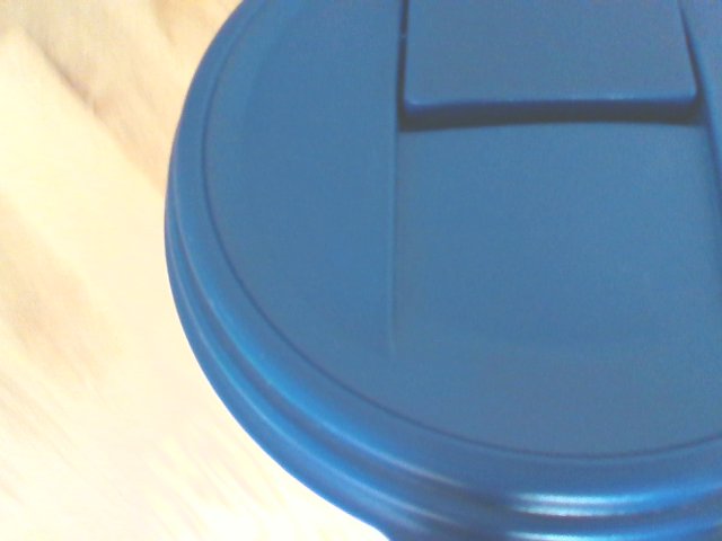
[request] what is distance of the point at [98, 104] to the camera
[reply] around 33.8cm
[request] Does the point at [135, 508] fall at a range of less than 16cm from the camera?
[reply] no
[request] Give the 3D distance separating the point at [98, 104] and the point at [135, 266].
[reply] around 8.2cm
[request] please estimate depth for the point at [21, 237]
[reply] around 33.7cm
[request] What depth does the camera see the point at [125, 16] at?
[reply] around 33.5cm
